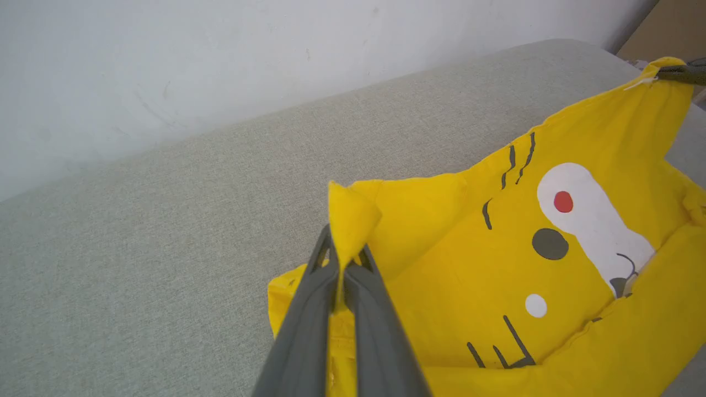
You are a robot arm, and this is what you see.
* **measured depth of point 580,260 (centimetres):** 23.3
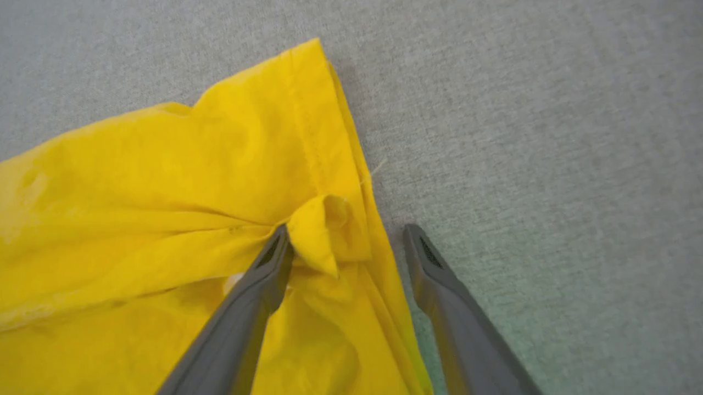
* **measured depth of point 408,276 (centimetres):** 9.7
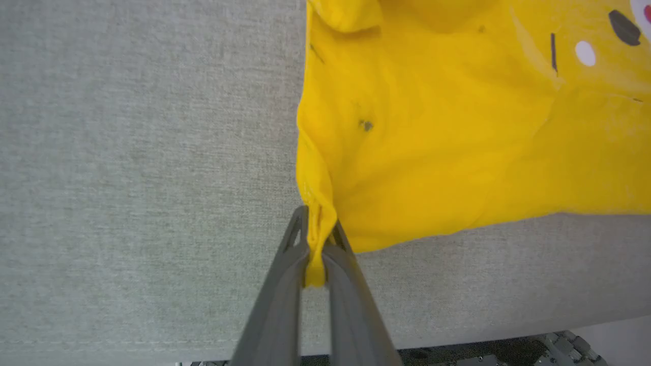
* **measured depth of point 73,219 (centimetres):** 10.2
